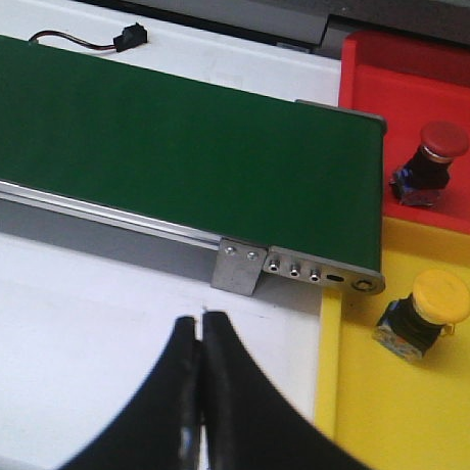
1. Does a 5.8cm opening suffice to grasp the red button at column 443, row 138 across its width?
yes
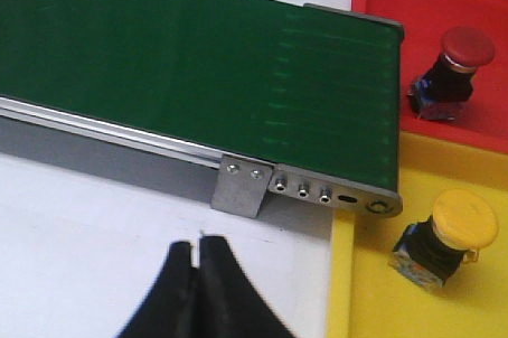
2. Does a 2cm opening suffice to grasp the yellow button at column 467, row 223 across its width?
no
